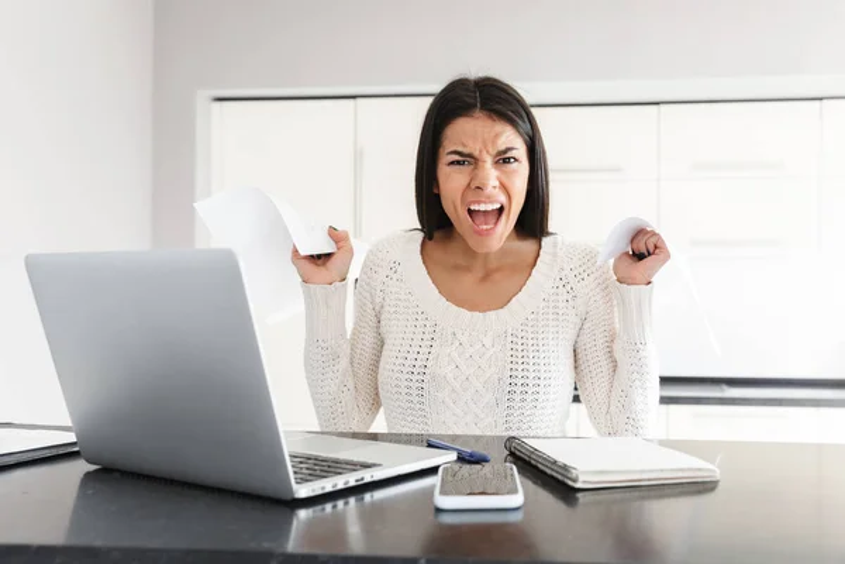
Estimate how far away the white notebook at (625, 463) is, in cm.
89.9
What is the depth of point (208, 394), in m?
0.839
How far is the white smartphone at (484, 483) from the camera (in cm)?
78.9
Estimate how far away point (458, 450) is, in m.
0.992
